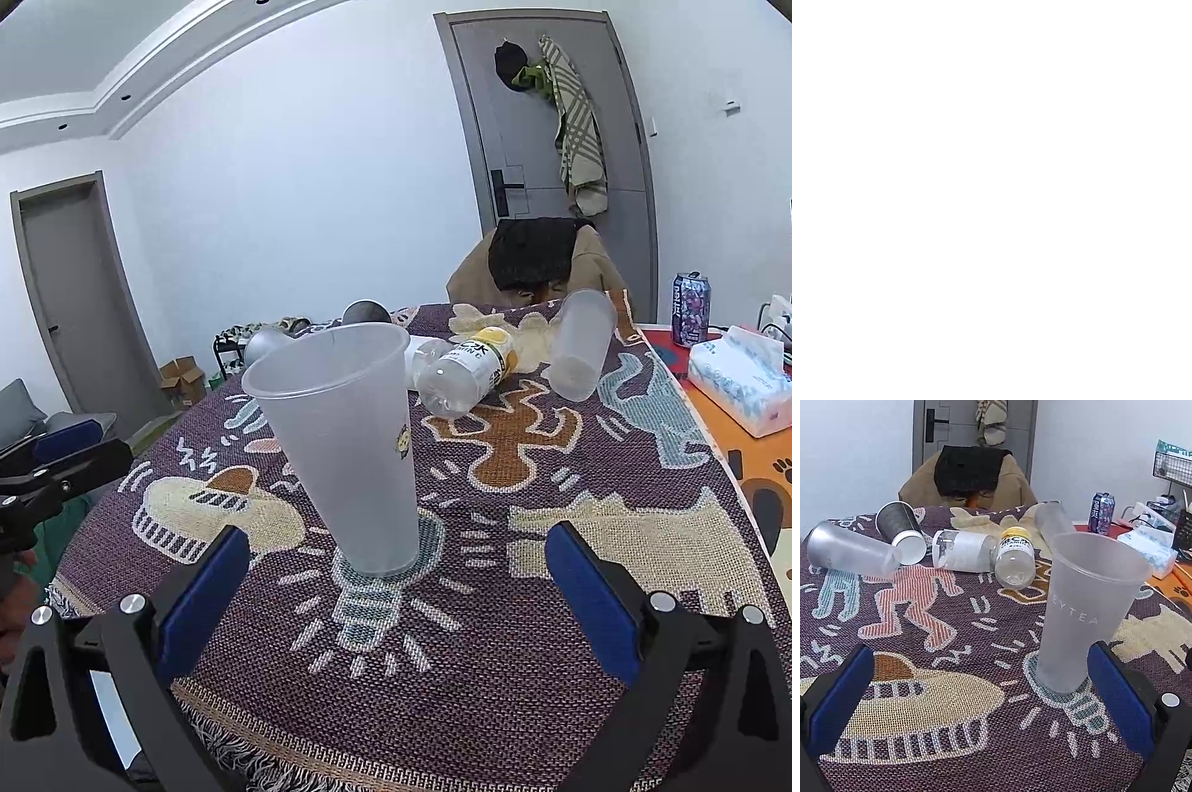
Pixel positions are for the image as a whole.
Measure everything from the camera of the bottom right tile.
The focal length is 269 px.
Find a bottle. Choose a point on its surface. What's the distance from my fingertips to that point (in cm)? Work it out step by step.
Where the fingertips would meet: at (979, 640), depth ≈ 13.1 cm
Bottle: at (1014, 559), depth ≈ 39.9 cm
Ahead = object depth - fingertip depth = 39.9 - 13.1 = 26.8 cm
Right of the fingertips ≈ 5.3 cm
Down from the fingertips ≈ -5.1 cm
Straight-line distance = sqrt(ahead^2 + right^2 + down^2) = sqrt(26.8^2 + 5.3^2 + (-5.1)^2) = 27.8 cm
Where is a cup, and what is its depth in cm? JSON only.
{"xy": [1089, 614], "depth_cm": 18.4}
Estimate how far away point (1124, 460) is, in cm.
107.4
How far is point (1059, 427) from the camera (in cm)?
151.6
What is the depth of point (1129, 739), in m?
0.067
